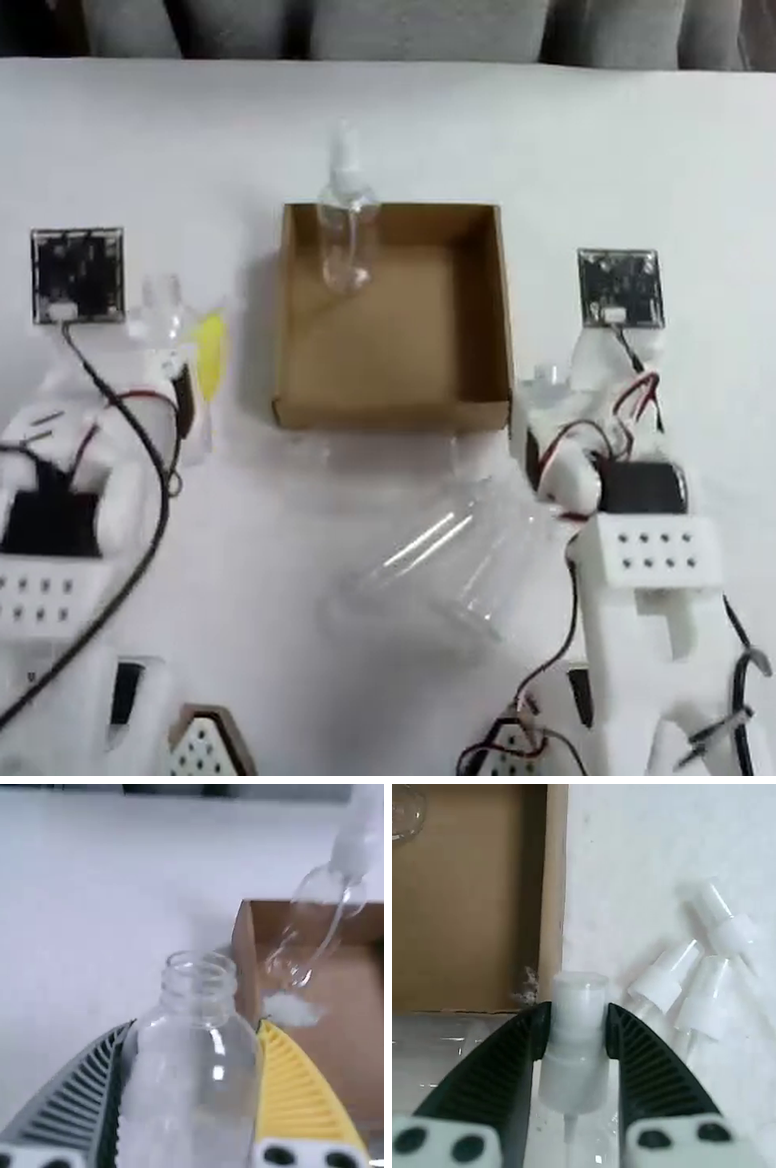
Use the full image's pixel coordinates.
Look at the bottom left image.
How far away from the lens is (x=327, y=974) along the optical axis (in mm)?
309

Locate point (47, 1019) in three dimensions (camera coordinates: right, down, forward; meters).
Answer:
(-0.109, 0.033, 0.270)

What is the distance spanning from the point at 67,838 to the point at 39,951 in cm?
14.9

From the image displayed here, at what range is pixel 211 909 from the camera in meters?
0.34

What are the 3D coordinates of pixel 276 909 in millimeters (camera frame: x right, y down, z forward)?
(67, -52, 290)

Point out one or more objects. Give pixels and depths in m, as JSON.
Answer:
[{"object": "uncapped bottle", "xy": [189, 1055], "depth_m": 0.104}]

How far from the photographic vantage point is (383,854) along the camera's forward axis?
0.40 meters

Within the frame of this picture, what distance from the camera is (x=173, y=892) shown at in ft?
1.15

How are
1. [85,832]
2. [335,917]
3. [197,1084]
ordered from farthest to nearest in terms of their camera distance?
[85,832]
[335,917]
[197,1084]

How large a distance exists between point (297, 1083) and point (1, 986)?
257 millimetres

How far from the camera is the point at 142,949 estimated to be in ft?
1.02

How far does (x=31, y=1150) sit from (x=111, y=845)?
1.170ft

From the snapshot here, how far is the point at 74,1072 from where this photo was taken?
0.10m

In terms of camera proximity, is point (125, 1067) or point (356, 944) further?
point (356, 944)

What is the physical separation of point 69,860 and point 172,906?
11.9cm

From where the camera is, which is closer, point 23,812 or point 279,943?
point 279,943

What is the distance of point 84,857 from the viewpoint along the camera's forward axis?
14.40 inches

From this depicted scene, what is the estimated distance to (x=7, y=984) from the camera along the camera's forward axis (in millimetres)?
283
